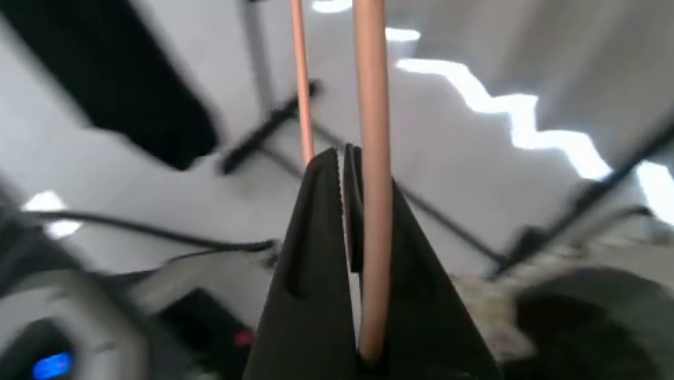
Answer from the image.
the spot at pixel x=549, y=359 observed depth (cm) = 100
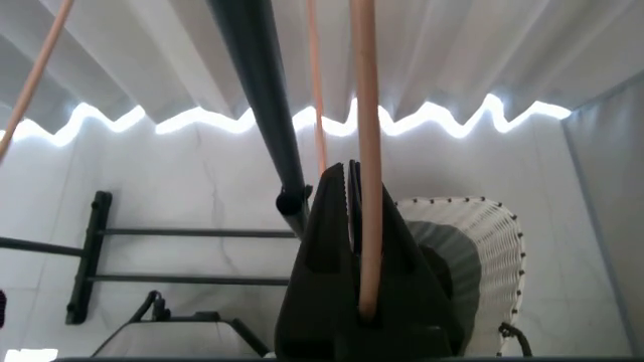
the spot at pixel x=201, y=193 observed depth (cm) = 108
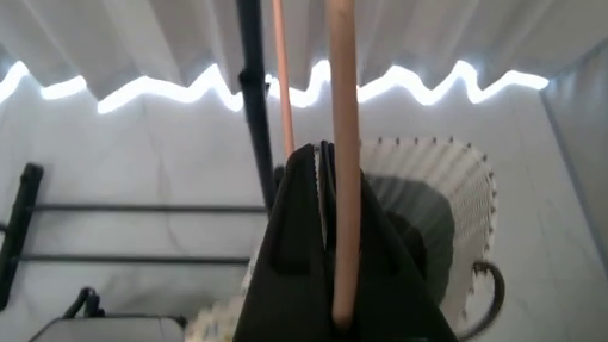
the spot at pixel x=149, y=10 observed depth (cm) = 94
